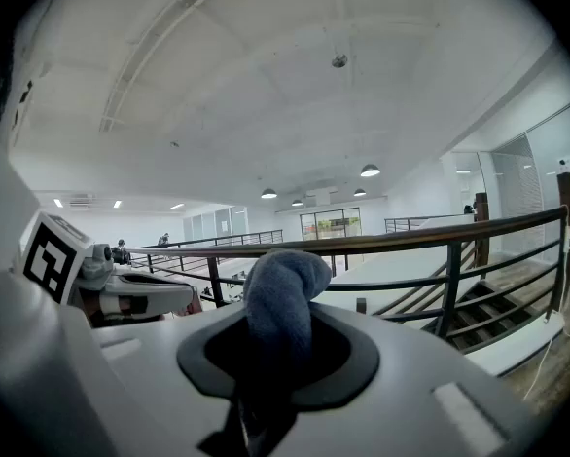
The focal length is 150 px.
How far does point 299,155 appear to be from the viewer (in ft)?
14.404

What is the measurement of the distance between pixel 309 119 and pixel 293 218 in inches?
235.97

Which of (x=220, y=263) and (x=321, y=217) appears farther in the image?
(x=321, y=217)

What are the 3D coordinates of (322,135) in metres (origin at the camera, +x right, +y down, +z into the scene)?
(1.026, -2.521, 3.547)

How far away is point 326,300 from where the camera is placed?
2.092 m

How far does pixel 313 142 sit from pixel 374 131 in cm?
171.7

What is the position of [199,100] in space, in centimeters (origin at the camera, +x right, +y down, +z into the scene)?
(-154.9, -233.1, 193.1)

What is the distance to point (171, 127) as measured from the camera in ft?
7.312

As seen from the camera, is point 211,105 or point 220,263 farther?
point 220,263

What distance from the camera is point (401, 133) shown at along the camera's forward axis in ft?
9.187

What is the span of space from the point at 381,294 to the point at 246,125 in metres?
4.144

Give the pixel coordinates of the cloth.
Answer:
(281,281)

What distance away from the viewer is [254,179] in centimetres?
492.9

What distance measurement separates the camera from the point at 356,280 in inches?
75.42

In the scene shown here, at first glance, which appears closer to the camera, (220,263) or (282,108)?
(282,108)

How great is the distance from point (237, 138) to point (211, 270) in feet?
11.555

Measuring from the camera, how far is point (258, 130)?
3110 mm

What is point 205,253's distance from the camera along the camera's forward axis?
92.3 centimetres

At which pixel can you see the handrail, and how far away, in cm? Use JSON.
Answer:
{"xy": [406, 240], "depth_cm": 50.0}
